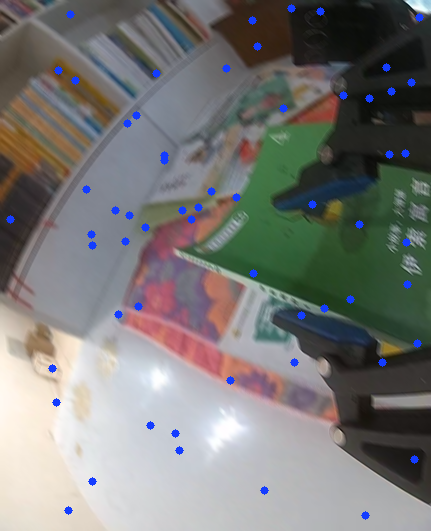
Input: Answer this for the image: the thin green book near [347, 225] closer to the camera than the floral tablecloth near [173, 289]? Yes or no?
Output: yes
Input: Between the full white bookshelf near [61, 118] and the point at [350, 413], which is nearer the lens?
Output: the point at [350, 413]
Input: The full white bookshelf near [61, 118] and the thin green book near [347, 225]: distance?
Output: 56.0 centimetres
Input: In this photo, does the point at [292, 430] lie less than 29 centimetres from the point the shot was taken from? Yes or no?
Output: yes
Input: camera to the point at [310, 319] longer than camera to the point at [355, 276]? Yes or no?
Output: no
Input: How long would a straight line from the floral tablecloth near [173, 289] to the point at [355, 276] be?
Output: 24.2 centimetres
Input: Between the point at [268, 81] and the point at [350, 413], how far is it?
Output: 63.5 centimetres
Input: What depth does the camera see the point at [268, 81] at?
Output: 45.6 centimetres
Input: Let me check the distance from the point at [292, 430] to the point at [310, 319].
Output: 13.9 centimetres
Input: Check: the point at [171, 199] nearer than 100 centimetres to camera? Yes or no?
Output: yes
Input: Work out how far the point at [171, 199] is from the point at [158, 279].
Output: 16.2 centimetres
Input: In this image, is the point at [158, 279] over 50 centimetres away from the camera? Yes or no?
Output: no
